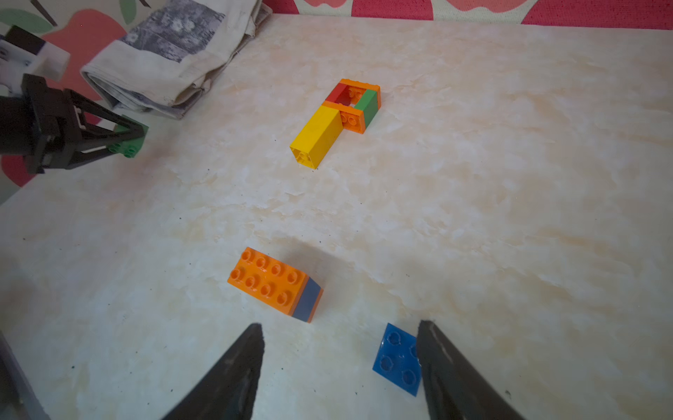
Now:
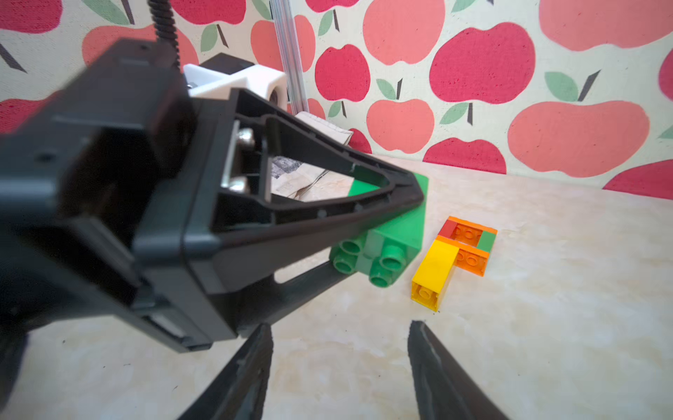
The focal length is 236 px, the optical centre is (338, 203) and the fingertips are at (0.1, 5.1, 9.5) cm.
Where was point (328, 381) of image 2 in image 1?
[224, 230]
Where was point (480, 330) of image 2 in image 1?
[345, 177]
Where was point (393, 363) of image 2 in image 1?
[273, 210]
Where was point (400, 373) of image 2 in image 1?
[277, 217]
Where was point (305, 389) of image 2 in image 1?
[207, 237]
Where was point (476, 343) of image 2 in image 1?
[338, 187]
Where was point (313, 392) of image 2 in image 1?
[213, 238]
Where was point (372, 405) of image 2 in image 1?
[254, 238]
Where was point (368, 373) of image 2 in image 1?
[253, 220]
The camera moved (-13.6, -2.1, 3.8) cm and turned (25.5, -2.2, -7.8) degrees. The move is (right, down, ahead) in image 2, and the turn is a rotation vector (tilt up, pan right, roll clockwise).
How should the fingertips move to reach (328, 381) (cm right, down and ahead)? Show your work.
In image 1: (224, 230)
Lens distortion: small
Corrected for the turn = (224, 230) rotated by (-25.5, 2.2, 7.8) degrees = (208, 329)
Parallax in x = 208 - 328 = -120 px
Pixels from centre = 208 - 338 = -130 px
Depth = (focal length * move right - pixels from centre * move ahead) / parallax = (236 * (-13.6) - (-130) * 3.8) / (-120) = (-3209.6 - (-494)) / (-120) = -2715.6 / (-120) = 22.6 cm
Right of the camera: about -0.9 cm
Down from the camera: about 16.0 cm
Offset = (right, down, depth) - fingertips = (-0.9, 16.0, 22.6) - (0.1, 5.1, 9.5) = (-1.0, 10.9, 13.1) cm
Between the fingers? no
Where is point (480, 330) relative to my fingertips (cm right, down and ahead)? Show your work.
In image 1: (345, 177)
Lens distortion: small
Corrected for the turn = (345, 177) rotated by (-25.5, 2.2, 7.8) degrees = (351, 287)
Parallax in x = 351 - 480 = -129 px
Pixels from centre = 351 - 338 = 13 px
Depth = (focal length * move right - pixels from centre * move ahead) / parallax = (236 * (-13.6) - 13 * 3.8) / (-129) = (-3209.6 - 49.4) / (-129) = -3259 / (-129) = 25.3 cm
Right of the camera: about 15.2 cm
Down from the camera: about 12.8 cm
Offset = (right, down, depth) - fingertips = (15.2, 12.8, 25.3) - (0.1, 5.1, 9.5) = (15.1, 7.7, 15.8) cm
Between the fingers? no
